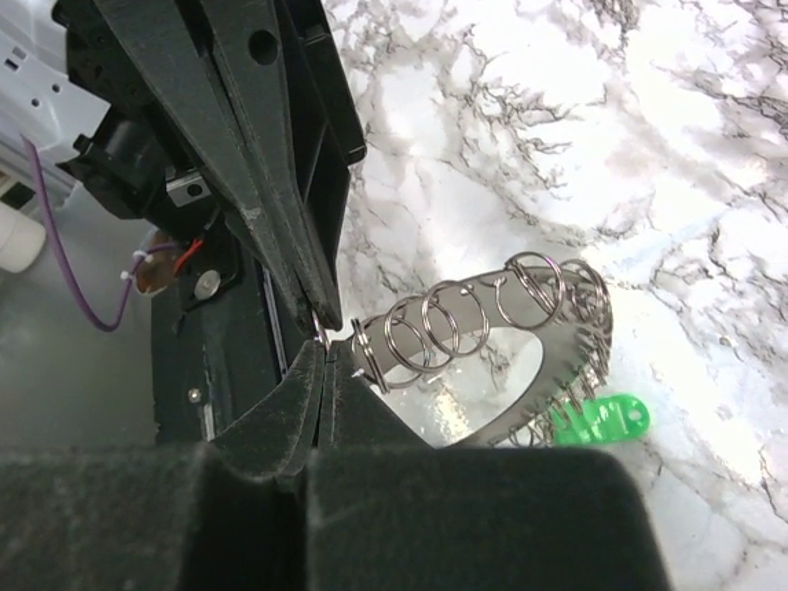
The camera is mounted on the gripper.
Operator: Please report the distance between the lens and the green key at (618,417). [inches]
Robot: 10.2 in
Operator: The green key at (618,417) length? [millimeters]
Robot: 43 mm
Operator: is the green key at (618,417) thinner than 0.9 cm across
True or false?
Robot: false
